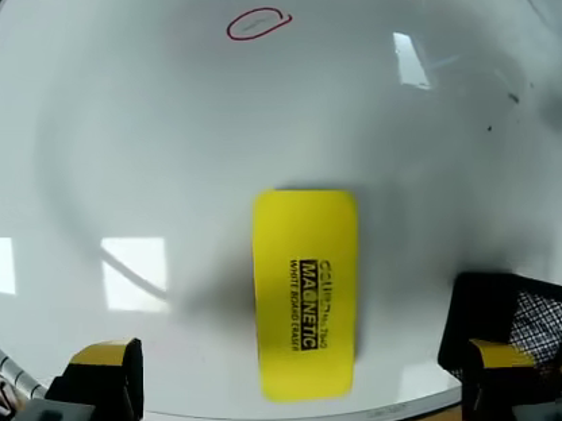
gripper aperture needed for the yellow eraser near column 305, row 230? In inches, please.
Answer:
1.9 inches
